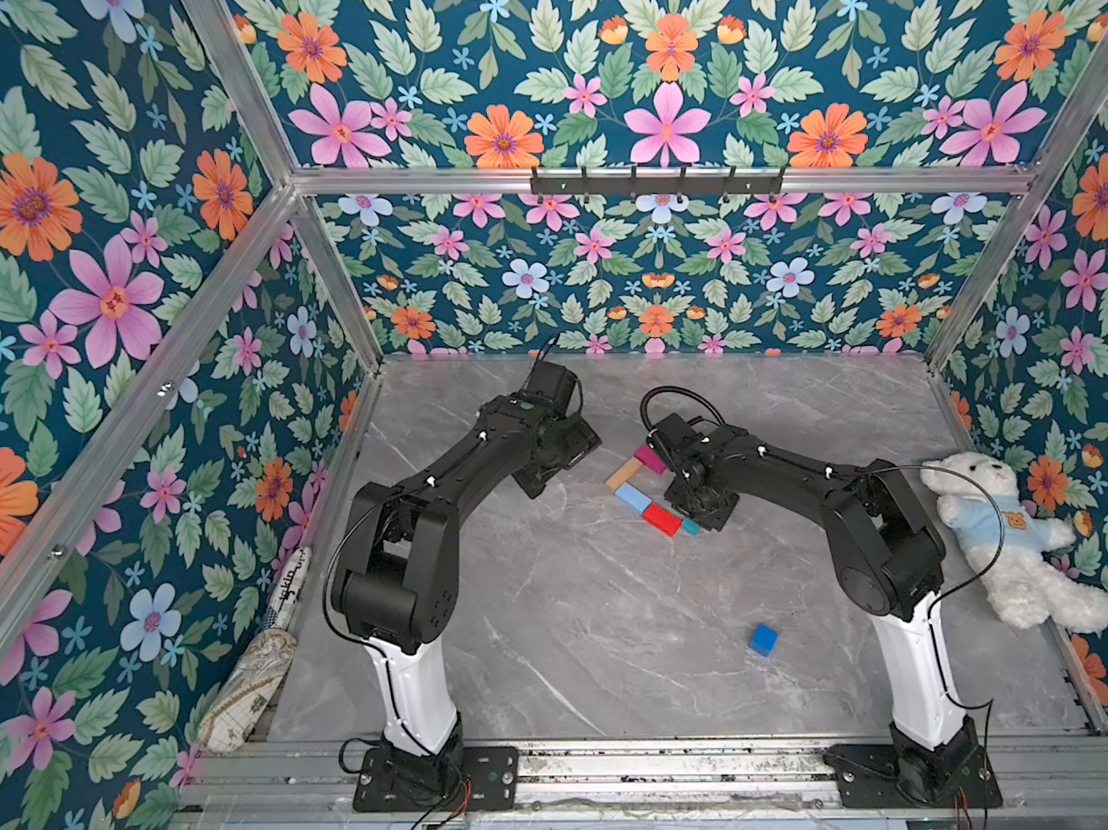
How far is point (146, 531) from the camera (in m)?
0.706
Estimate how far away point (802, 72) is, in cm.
83.6
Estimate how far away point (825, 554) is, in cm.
58.8
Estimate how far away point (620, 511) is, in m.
1.002
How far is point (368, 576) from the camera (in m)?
0.513
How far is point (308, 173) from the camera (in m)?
0.945
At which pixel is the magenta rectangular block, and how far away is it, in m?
(645, 454), 1.062 m
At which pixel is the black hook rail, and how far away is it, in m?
(683, 184), 0.939 m
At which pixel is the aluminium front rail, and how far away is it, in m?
(1093, 776), 0.764 m
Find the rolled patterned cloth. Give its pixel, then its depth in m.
(239, 710), 0.779 m
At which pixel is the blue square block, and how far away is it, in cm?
(763, 641), 85.9 cm
